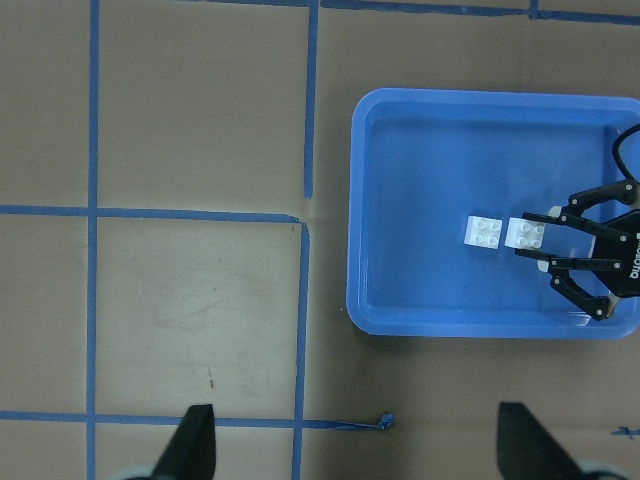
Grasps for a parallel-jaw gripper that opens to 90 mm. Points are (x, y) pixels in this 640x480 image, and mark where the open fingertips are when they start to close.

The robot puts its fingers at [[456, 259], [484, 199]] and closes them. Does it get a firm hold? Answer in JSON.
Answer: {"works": true}

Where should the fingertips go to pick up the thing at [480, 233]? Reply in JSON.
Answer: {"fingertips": [[455, 228], [503, 235]]}

